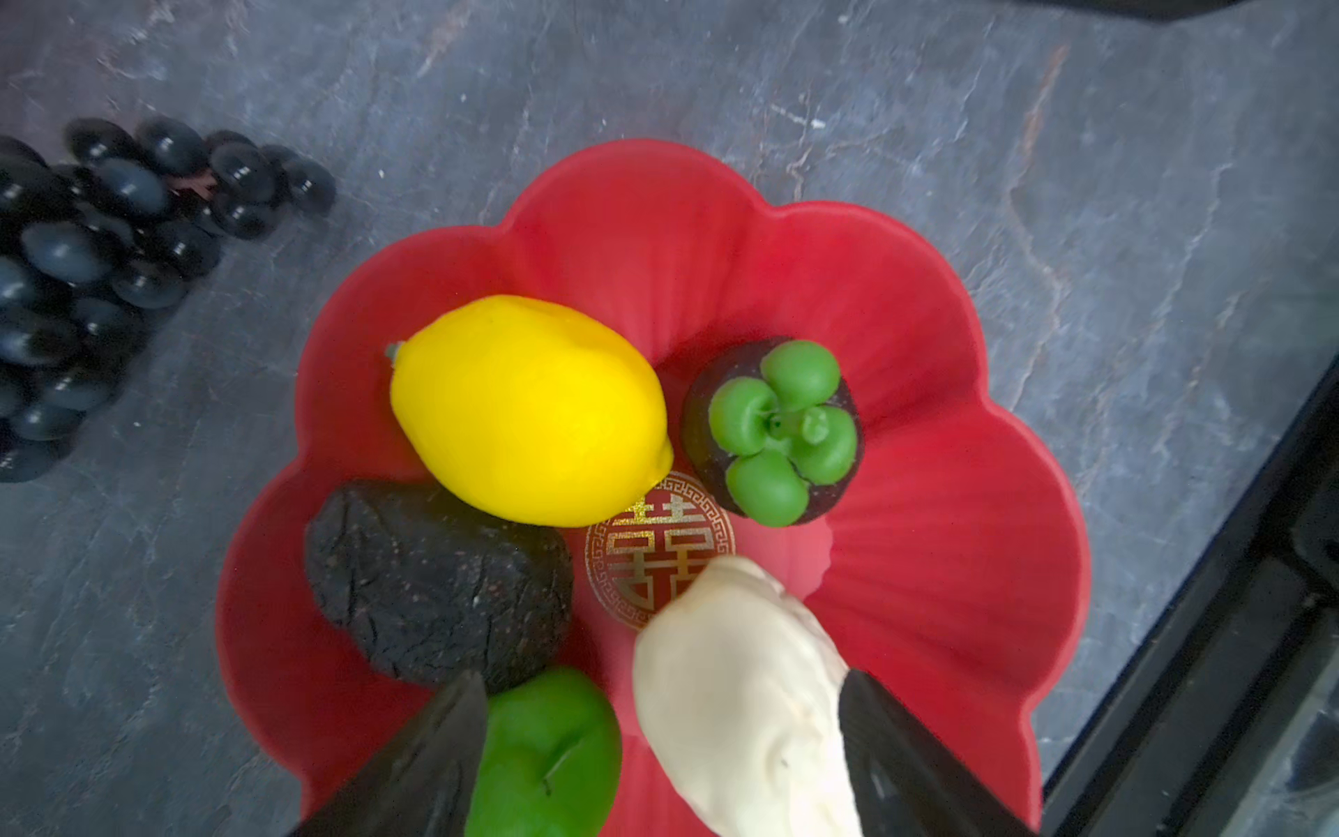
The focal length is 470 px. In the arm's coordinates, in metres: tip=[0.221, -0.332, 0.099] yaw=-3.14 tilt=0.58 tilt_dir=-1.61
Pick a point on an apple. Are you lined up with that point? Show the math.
Apple: at (546, 789)
Spot straight below the gripper: (662, 616)
Offset right in the image ≈ -0.032 m
Offset up in the image ≈ -0.039 m
Image right, in the arm's axes = (cos(yaw), sin(yaw)) = (cos(-3.14), sin(-3.14)) = (-1.000, -0.002)
Image up, in the arm's axes = (-sin(yaw), cos(yaw)) = (0.002, -1.000)
Move = offset right · image right + offset up · image up = -0.032 · (-1.000, -0.002) + (-0.039) · (0.002, -1.000) = (0.032, 0.039) m
Target = tip + move = (0.221, -0.332) + (0.032, 0.039) = (0.253, -0.293) m
Distance to move = √(0.032² + 0.039²) = 0.050 m
Lined up (within 0.02 m)? 0.050 ≥ 0.02, so no
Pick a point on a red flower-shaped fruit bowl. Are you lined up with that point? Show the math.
Red flower-shaped fruit bowl: at (936, 573)
Spot straight below the gripper: (662, 616)
Offset right in the image ≈ 0.098 m
Offset up in the image ≈ 0.008 m
Image right, in the arm's axes = (cos(yaw), sin(yaw)) = (cos(-3.14), sin(-3.14)) = (-1.000, -0.002)
Image up, in the arm's axes = (-sin(yaw), cos(yaw)) = (0.002, -1.000)
Move = offset right · image right + offset up · image up = 0.098 · (-1.000, -0.002) + 0.008 · (0.002, -1.000) = (-0.098, -0.008) m
Target = tip + move = (0.221, -0.332) + (-0.098, -0.008) = (0.123, -0.340) m
Distance to move = √((-0.098)² + (-0.008)²) = 0.098 m
Lined up (within 0.02 m)? 0.098 ≥ 0.02, so no
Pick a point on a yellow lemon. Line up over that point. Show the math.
Yellow lemon: at (527, 399)
Spot straight below the gripper: (662, 616)
Offset right in the image ≈ -0.037 m
Offset up in the image ≈ 0.060 m
Image right, in the arm's axes = (cos(yaw), sin(yaw)) = (cos(-3.14), sin(-3.14)) = (-1.000, -0.002)
Image up, in the arm's axes = (-sin(yaw), cos(yaw)) = (0.002, -1.000)
Move = offset right · image right + offset up · image up = -0.037 · (-1.000, -0.002) + 0.060 · (0.002, -1.000) = (0.037, -0.060) m
Target = tip + move = (0.221, -0.332) + (0.037, -0.060) = (0.258, -0.392) m
Distance to move = √(0.037² + (-0.060)²) = 0.070 m
Already lined up (within 0.02 m)? 0.070 ≥ 0.02, so no
